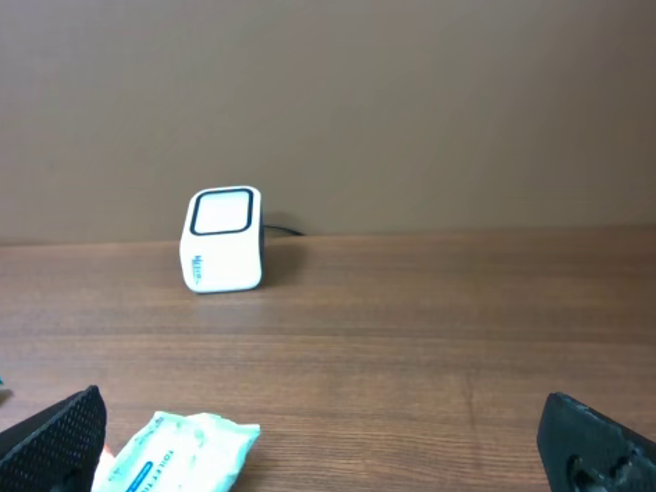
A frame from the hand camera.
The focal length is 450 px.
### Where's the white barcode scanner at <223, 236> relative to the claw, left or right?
left

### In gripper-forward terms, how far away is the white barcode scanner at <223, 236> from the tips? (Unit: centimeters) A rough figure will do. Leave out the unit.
40

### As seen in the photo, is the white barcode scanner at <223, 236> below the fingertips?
no

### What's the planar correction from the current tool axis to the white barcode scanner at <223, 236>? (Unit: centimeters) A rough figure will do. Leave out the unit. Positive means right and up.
(-11, -13)

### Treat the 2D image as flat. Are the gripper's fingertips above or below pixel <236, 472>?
above

